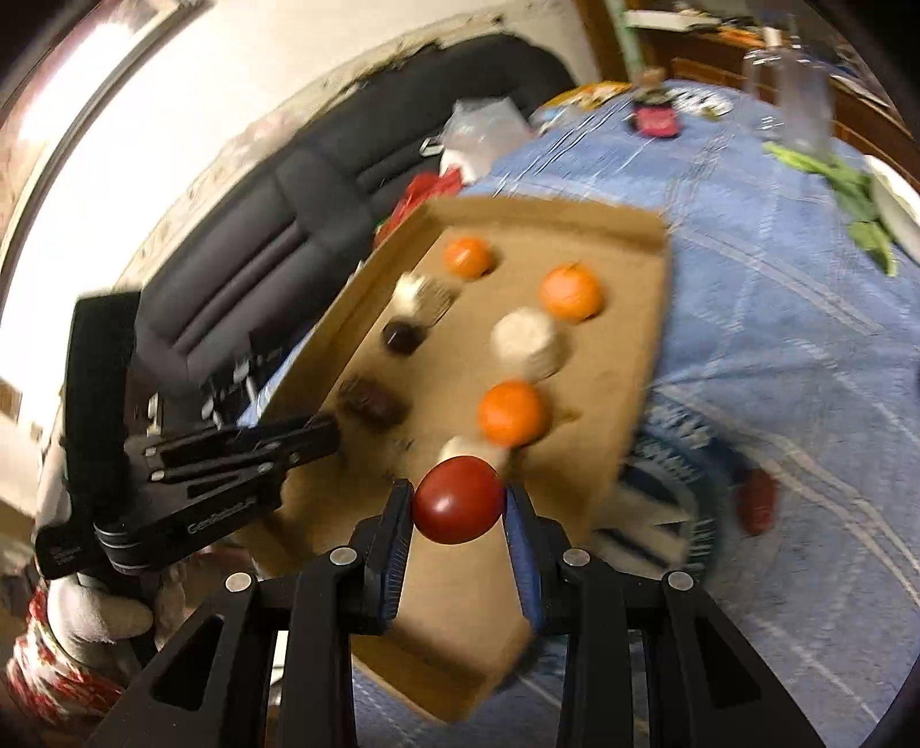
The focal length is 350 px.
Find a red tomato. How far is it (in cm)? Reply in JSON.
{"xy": [458, 499], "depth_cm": 10.4}
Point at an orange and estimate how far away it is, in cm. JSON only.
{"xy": [512, 408], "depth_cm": 16.9}
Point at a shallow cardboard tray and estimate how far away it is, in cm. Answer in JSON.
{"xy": [458, 634], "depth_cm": 14.8}
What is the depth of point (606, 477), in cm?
13.2
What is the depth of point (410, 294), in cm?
22.5
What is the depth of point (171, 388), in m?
0.970
